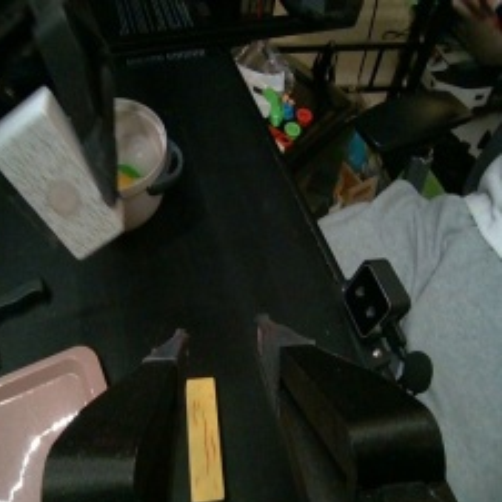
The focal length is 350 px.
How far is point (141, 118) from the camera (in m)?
0.40
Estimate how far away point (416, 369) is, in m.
0.28
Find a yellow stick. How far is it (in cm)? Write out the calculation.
Pixel: (203, 438)
Edge pixels: (187, 442), (220, 440)
Apparent size = sqrt((220 - 187)**2 + (442 - 440)**2) = 33 px
Real size ~ 2.7 cm
Depth = focal length * real size / apparent size = 350 * 2.7 / 33 = 28.6 cm
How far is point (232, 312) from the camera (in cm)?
35.3
